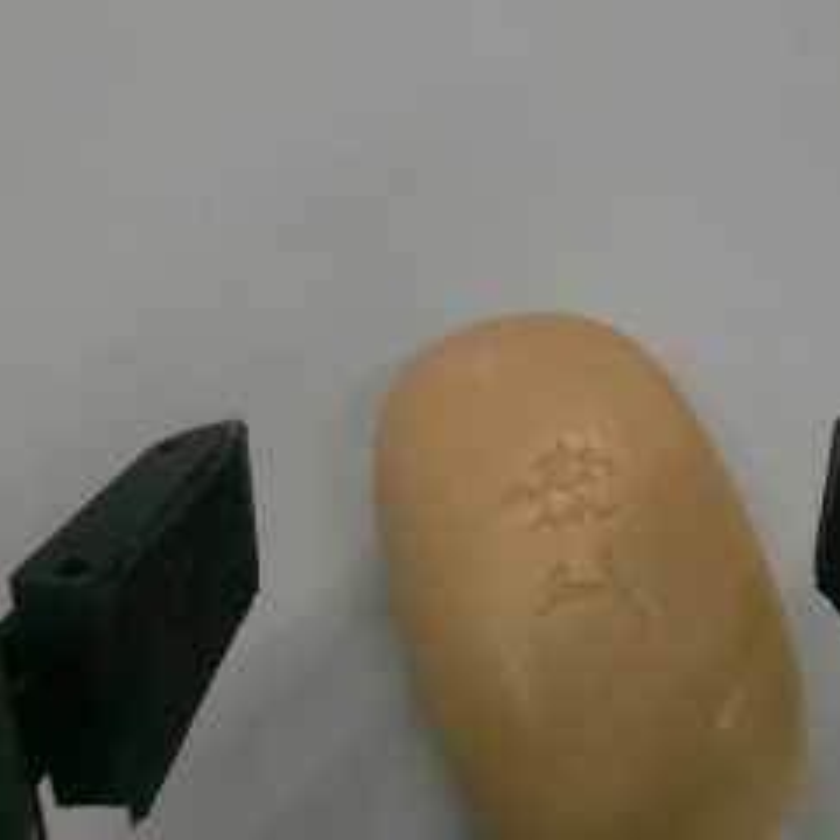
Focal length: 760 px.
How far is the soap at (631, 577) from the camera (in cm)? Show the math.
Real size: about 5.4 cm
Opposite edges: (407, 634), (757, 546)
Apparent size = sqrt((757 - 407)^2 + (634 - 546)^2) = 361 px
Depth = focal length * real size / apparent size = 760 * 5.4 / 361 = 11.4 cm
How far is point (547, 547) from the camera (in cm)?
11.1
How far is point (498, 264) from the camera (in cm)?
16.5
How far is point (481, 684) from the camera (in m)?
0.106
